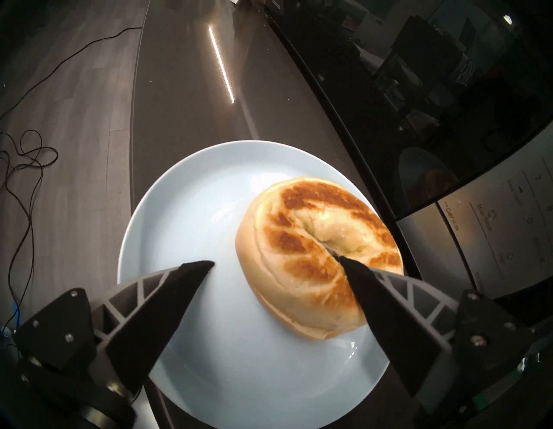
Where along the depth axis is the bagel at 317,258, counting from the camera?
Answer:
The distance from the camera to the bagel at 317,258 is 107 millimeters.
Where along the depth axis is the surface at 408,149, counting from the camera?
Answer:
The distance from the camera to the surface at 408,149 is 166 millimeters.
Where along the depth axis is the plate at 180,209, counting from the camera?
Answer:
The distance from the camera to the plate at 180,209 is 131 millimeters.
Where along the depth axis is the surface at 290,24, counting from the camera?
Answer:
The distance from the camera to the surface at 290,24 is 276 millimeters.
